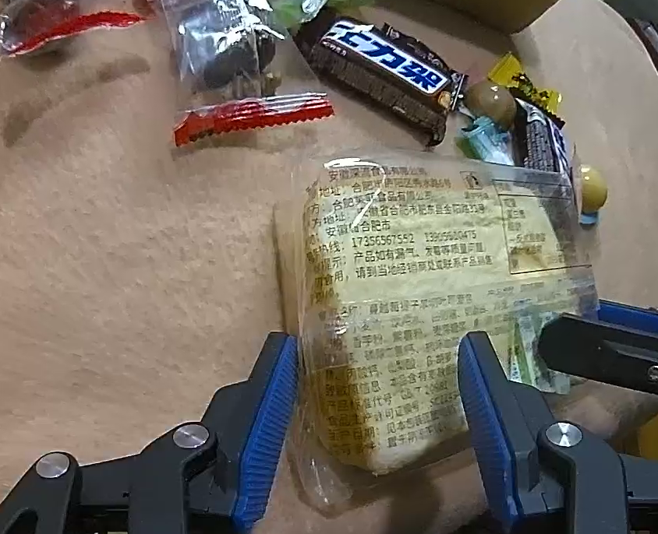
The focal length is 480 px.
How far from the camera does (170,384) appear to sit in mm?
123

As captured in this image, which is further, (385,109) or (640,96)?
(640,96)

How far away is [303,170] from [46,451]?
4.83 inches

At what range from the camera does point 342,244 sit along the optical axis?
117mm

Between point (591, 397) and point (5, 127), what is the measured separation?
259mm

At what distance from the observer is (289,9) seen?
17.2 cm

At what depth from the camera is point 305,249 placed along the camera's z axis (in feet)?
0.391

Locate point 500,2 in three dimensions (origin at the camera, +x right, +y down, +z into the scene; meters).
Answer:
(0.100, -0.158, 0.241)

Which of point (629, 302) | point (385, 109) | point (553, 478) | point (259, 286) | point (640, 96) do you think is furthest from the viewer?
point (640, 96)

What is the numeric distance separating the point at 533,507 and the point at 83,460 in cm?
10.4

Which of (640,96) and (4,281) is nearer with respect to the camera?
(4,281)

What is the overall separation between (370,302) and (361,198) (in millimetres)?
26

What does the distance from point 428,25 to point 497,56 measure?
0.175 feet

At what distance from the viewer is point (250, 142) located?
15.9 cm

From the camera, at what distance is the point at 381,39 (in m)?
0.183

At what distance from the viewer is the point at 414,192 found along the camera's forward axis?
128 mm

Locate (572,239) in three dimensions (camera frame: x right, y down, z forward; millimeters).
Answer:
(87, -9, 156)

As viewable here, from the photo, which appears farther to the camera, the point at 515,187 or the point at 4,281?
the point at 515,187

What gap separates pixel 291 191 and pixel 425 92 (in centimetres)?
7.1

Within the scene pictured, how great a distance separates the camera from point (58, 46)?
0.444 ft

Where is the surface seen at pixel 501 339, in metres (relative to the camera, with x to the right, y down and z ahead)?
(0.050, 0.022, 0.132)

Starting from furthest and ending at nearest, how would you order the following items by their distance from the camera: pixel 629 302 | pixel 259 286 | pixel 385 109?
pixel 629 302, pixel 385 109, pixel 259 286

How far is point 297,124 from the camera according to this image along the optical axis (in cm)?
17.1
